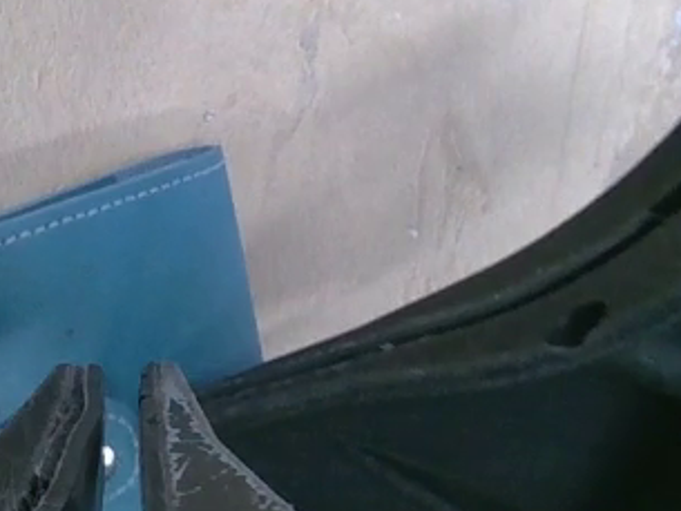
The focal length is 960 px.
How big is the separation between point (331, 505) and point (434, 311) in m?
0.04

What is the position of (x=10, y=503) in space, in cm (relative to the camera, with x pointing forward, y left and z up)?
(8.5, 3.0, -2.3)

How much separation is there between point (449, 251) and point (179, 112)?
0.11 metres

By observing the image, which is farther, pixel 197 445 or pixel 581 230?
pixel 581 230

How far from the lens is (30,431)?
0.10m

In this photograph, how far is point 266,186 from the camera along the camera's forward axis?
231mm

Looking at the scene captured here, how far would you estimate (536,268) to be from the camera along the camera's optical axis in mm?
161

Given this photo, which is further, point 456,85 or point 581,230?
point 456,85

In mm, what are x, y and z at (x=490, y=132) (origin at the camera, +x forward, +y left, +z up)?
(294, -42, 36)

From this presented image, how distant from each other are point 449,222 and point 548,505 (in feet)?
0.45

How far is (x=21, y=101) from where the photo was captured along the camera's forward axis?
180 millimetres

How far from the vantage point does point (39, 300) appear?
174 millimetres

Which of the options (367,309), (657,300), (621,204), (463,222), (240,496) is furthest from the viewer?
(463,222)

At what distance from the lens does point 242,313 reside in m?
0.21

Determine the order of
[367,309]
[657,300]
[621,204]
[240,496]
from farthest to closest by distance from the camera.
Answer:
[367,309] → [621,204] → [657,300] → [240,496]

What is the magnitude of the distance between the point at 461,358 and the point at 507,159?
0.520 ft

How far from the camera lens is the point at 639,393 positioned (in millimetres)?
146

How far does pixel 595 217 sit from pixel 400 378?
4.1 centimetres

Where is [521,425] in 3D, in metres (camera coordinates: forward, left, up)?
(0.153, -0.026, -0.026)

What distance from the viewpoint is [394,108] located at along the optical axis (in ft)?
0.86

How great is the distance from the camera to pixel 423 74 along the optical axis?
10.57 inches

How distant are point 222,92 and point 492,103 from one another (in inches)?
4.11

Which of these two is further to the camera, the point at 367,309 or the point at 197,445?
the point at 367,309
